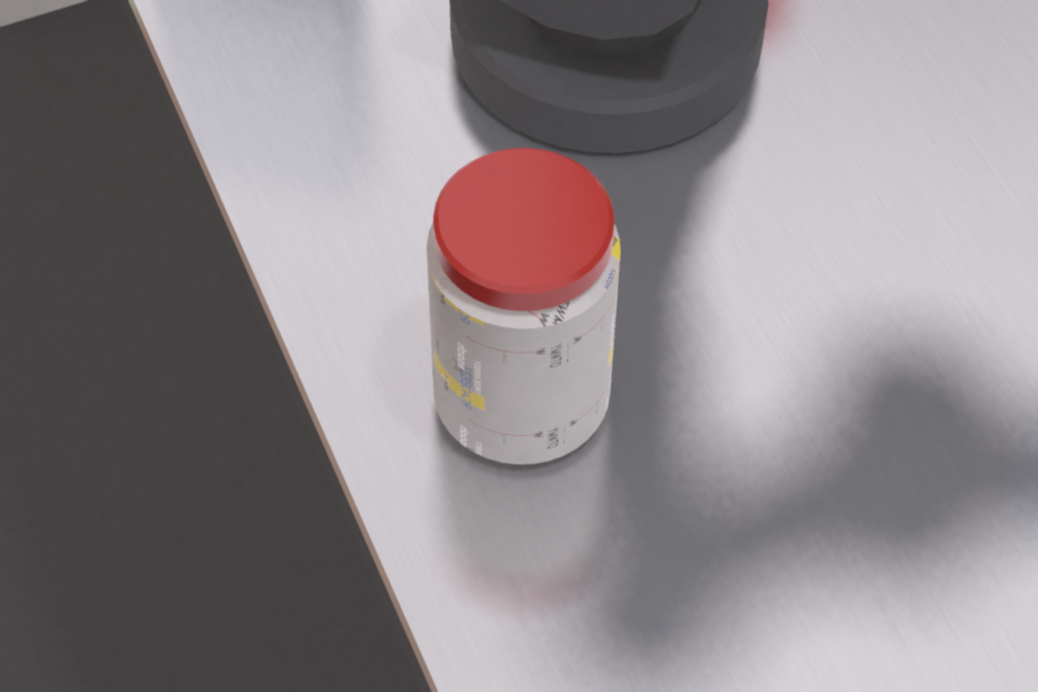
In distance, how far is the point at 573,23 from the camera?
0.953 meters

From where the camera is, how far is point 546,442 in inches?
35.44

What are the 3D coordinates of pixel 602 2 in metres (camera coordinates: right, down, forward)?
(0.034, -0.141, 0.936)

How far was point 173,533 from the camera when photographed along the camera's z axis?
5.643 feet

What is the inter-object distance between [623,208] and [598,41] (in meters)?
0.073

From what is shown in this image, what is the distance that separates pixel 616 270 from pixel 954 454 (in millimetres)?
176

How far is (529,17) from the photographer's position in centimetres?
100.1

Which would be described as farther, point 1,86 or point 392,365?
point 1,86

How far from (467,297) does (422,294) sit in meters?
0.133

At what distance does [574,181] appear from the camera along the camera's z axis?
2.763ft

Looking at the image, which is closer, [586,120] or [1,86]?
[586,120]

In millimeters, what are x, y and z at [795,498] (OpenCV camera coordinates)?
(111, 61, 911)

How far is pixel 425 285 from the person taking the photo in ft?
3.172

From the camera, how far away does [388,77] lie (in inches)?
40.54

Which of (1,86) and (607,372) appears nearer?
(607,372)

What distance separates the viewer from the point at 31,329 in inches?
71.68

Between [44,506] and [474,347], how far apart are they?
0.955 meters
